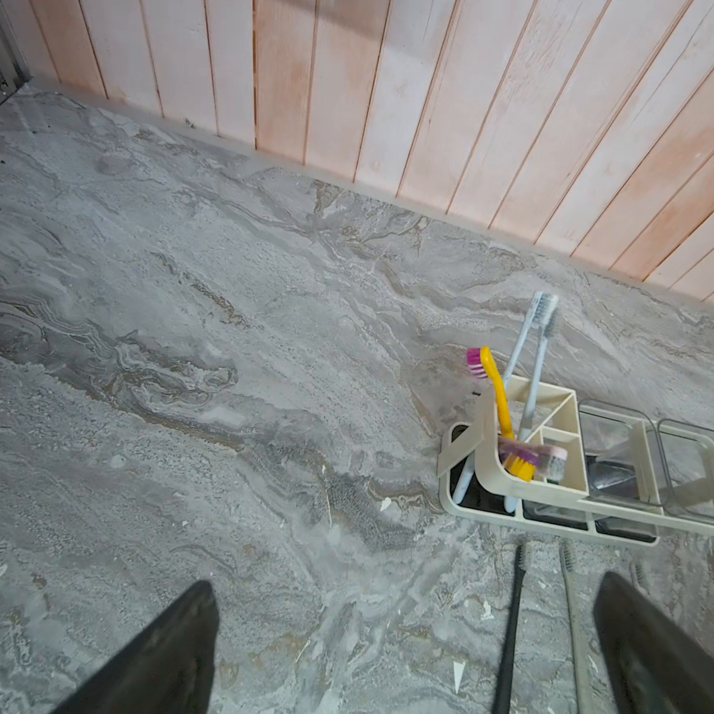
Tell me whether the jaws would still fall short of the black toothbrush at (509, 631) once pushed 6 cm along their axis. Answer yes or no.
yes
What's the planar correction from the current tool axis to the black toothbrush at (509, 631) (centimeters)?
Depth aside, aligning with the black toothbrush at (509, 631) needs a move of 8.5 cm right and 24.3 cm down.
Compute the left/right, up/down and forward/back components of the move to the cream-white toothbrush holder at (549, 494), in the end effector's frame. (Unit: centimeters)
In the tool frame, the offset from the fingertips to the cream-white toothbrush holder at (549, 494) is 10.4 cm right, 12.2 cm down and 15.7 cm forward.
